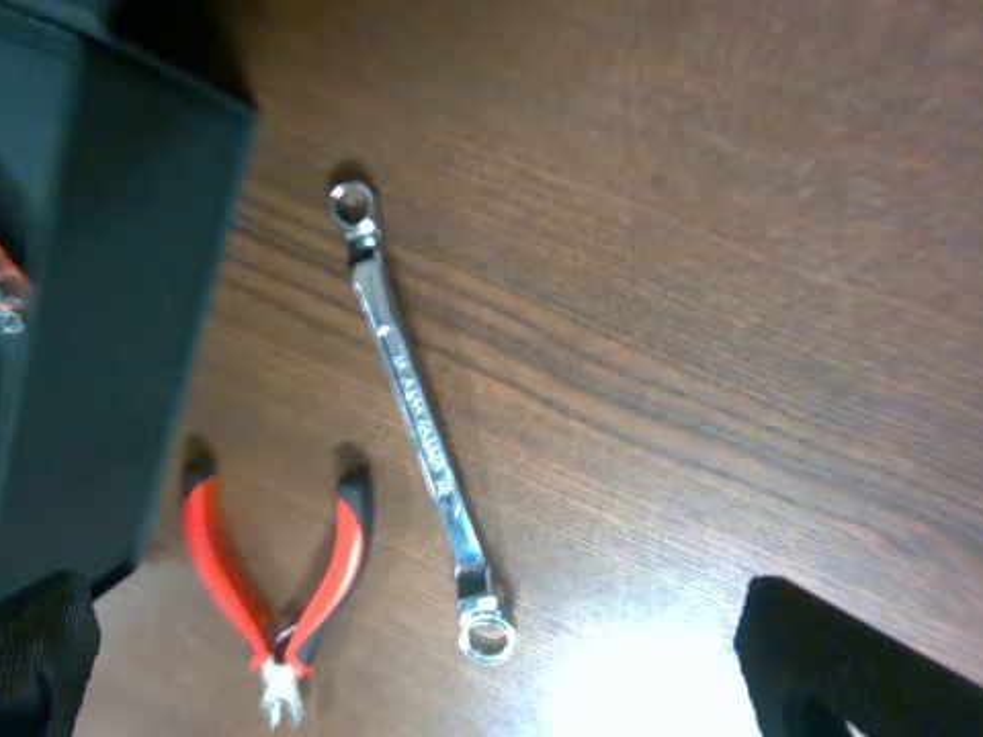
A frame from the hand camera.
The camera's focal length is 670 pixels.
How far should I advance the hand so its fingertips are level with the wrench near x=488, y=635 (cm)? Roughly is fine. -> 10 cm.
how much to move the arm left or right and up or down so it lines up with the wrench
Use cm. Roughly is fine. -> 3 cm to the right, 11 cm down.
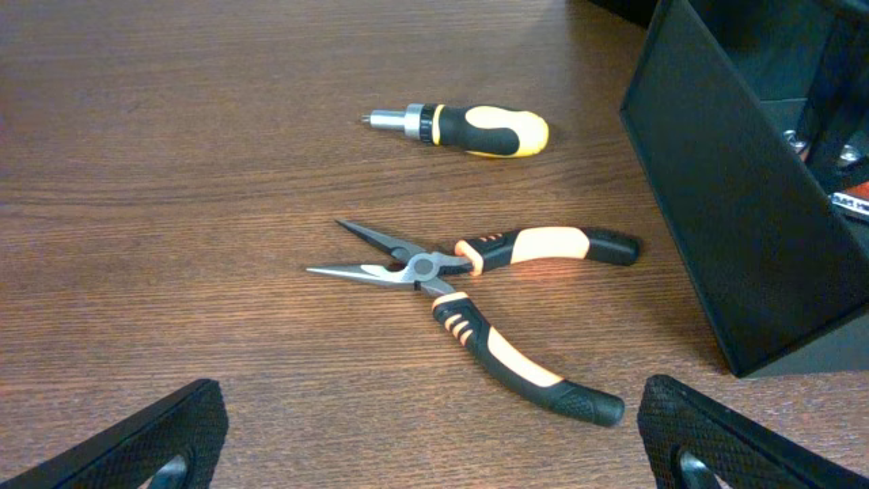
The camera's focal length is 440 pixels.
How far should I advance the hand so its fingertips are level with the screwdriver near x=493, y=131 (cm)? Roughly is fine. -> 18 cm.
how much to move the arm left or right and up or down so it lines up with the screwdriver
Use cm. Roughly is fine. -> 3 cm to the right, 2 cm up.
